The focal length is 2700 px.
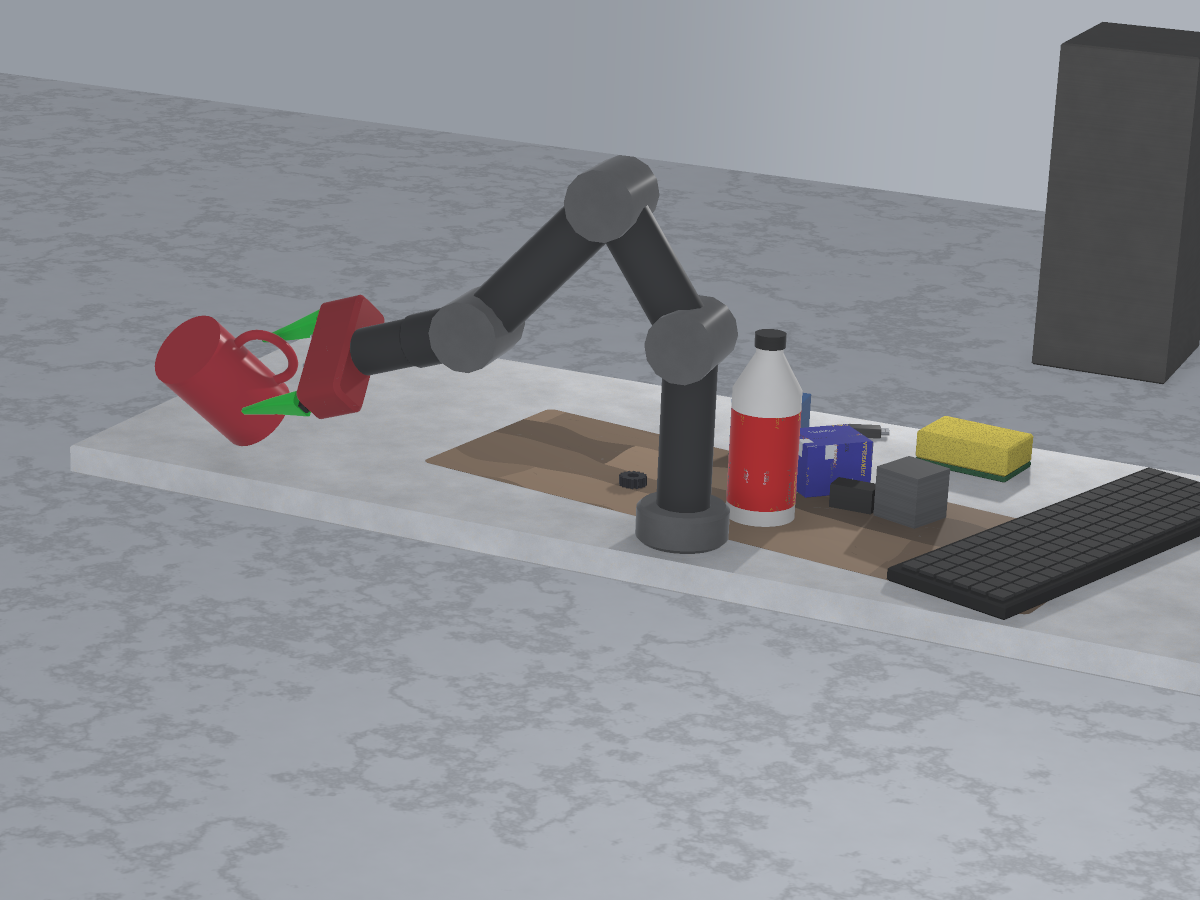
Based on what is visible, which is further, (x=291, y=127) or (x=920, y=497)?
(x=291, y=127)

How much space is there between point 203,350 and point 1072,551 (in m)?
0.849

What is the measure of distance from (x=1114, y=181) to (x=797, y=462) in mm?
3198

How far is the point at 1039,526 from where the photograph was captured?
255.9 cm

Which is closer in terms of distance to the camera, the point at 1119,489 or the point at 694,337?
the point at 694,337

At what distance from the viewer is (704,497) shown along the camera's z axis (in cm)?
250.6

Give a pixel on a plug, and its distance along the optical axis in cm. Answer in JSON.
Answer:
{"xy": [870, 430], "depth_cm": 285.0}

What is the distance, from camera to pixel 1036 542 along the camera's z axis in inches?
99.10

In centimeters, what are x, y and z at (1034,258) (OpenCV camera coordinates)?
(107.4, -47.3, 668.2)

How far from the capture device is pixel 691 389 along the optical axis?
2466mm

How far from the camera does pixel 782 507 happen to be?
8.460 feet

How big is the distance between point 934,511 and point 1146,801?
129.8 centimetres

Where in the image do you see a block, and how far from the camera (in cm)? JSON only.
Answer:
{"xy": [852, 495], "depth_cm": 262.6}

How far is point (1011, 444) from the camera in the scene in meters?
2.735

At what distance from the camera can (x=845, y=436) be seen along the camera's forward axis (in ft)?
8.801

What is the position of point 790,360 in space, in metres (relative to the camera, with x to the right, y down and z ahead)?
(0.405, -0.190, 5.750)

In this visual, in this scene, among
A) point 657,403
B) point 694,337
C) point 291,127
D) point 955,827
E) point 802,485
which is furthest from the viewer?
point 291,127

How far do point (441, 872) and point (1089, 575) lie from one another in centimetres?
127.6

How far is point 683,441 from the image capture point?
2.481 m
